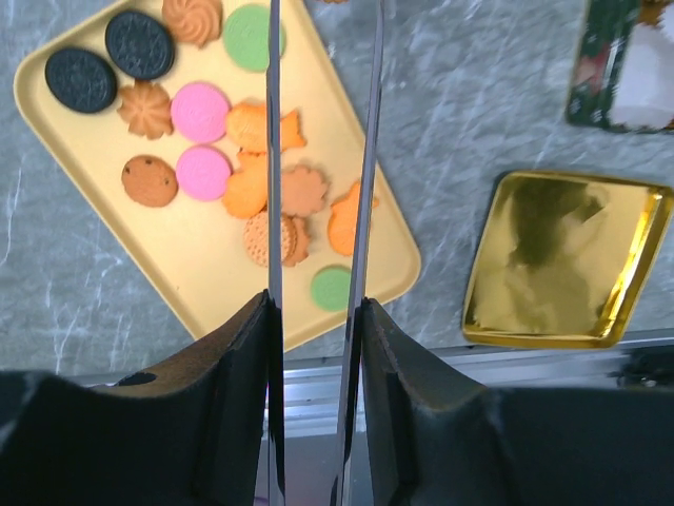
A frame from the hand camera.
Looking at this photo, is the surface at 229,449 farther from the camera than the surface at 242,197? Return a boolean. False
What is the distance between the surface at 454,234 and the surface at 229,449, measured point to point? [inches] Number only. 13.1
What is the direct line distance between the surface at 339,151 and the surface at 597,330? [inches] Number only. 13.1
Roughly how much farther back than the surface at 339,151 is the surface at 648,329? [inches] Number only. 4.1
